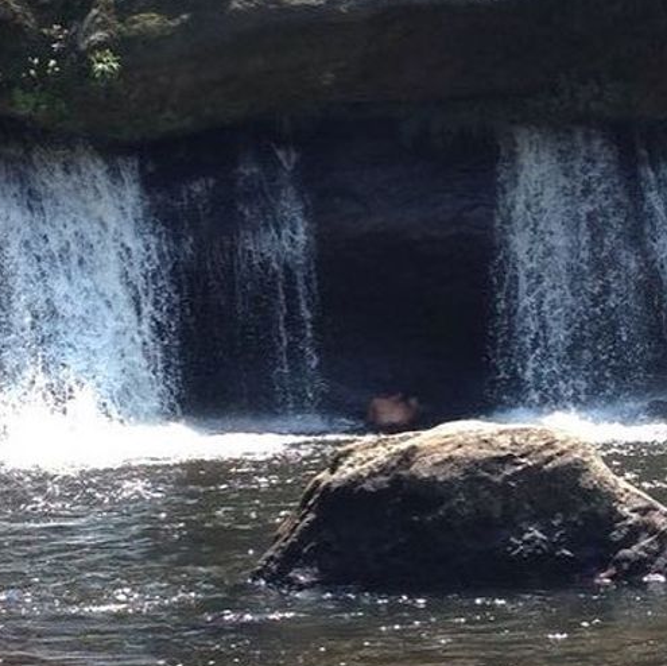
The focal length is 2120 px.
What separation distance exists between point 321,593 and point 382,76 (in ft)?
52.0

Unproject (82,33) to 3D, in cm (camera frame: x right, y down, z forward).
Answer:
(-354, -423, 2994)

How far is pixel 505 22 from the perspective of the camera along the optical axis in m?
30.5

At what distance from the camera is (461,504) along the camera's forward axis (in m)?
15.9

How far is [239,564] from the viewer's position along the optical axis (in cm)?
1765

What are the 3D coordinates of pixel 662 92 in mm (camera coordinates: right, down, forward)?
(4985, -3646, 32048)

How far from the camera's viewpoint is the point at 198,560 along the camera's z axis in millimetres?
17950

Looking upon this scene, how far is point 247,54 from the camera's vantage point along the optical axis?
30.0 metres

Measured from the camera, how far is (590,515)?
16.1 m

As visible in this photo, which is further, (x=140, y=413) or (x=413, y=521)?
(x=140, y=413)

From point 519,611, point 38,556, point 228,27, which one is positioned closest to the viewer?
point 519,611

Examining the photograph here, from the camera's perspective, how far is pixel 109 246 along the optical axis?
101 feet

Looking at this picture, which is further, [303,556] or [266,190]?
[266,190]

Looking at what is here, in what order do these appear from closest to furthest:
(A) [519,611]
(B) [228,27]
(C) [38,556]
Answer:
(A) [519,611] < (C) [38,556] < (B) [228,27]

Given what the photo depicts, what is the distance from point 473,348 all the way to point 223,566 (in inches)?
574

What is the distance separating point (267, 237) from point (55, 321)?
337cm

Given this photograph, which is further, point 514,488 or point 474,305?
point 474,305

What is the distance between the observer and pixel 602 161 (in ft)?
106

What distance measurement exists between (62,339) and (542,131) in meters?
8.01

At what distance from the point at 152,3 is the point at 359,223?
4427 millimetres

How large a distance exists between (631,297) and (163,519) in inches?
523

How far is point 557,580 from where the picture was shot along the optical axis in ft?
52.2

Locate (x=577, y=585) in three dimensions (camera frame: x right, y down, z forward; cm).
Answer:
(182, 188, 1584)
